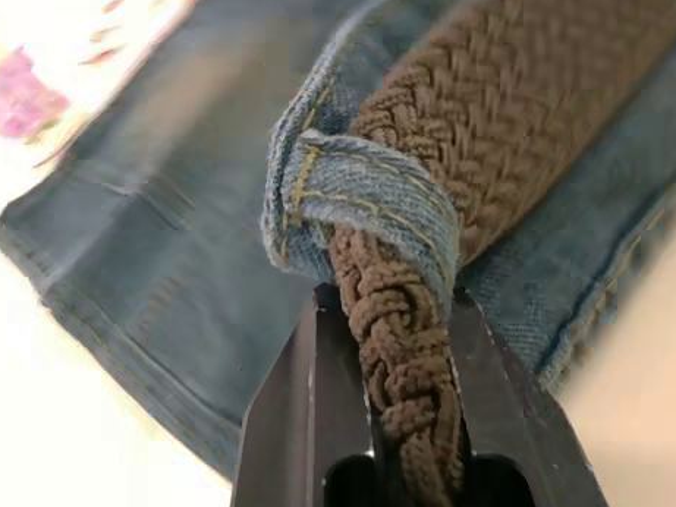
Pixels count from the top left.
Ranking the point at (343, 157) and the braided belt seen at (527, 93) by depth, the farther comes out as the braided belt seen at (527, 93).
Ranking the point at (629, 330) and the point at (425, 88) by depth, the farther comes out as the point at (629, 330).
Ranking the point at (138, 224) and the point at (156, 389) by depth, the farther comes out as the point at (138, 224).
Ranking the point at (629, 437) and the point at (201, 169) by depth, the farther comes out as the point at (201, 169).
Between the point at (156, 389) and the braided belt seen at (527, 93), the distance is 150 mm.
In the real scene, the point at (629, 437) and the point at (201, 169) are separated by 189 mm, point to point.
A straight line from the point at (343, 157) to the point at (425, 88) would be 21 mm long.
